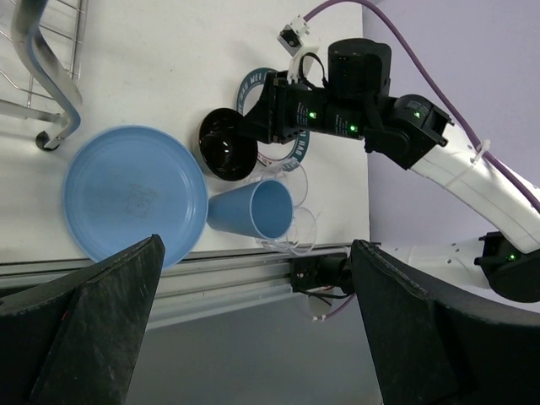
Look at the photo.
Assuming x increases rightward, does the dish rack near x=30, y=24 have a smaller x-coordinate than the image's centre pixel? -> yes
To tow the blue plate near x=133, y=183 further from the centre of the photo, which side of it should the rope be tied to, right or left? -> left
